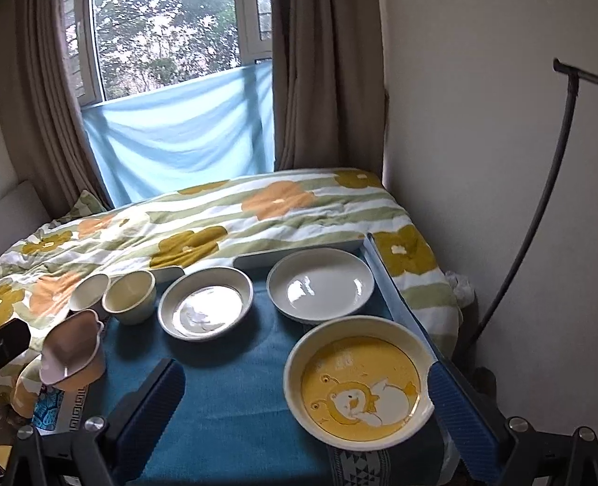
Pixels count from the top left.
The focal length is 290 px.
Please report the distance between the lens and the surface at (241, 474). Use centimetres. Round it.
Roughly 25 centimetres.
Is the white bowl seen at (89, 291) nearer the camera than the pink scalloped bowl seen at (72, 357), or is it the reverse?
The pink scalloped bowl.
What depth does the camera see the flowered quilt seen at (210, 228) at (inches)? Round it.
Roughly 41 inches.
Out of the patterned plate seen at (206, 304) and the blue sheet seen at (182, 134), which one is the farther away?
The blue sheet.
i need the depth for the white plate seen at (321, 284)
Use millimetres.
Roughly 504 millimetres.
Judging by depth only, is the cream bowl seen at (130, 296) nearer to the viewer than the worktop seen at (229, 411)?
No.
